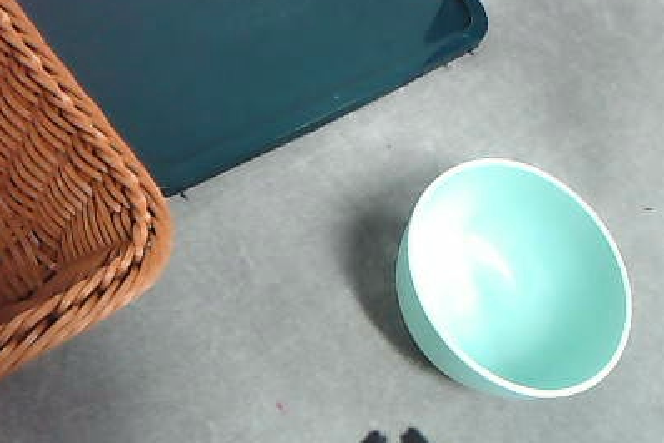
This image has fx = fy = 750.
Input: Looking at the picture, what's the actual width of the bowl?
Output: 119 mm
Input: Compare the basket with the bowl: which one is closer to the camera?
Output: the basket
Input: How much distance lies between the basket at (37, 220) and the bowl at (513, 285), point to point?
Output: 240 mm
